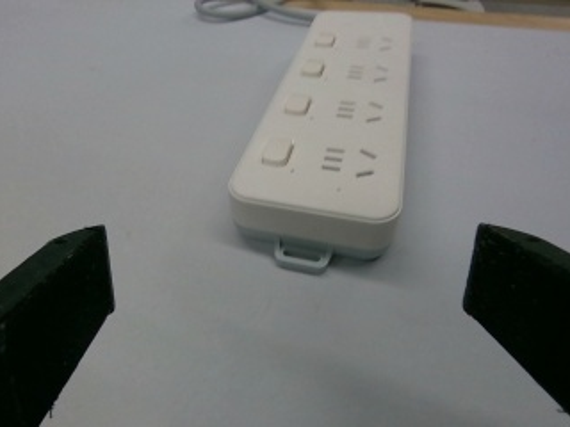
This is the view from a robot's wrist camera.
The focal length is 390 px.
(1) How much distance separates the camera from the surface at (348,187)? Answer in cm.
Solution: 16.0 cm
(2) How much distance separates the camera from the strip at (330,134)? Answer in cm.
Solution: 18.6 cm
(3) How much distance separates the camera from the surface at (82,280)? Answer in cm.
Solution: 7.8 cm
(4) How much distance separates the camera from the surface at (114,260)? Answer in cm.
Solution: 16.8 cm
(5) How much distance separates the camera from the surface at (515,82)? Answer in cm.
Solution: 27.4 cm
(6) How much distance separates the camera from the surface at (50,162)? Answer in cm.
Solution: 21.9 cm
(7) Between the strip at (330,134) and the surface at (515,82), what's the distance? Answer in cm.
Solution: 16.8 cm
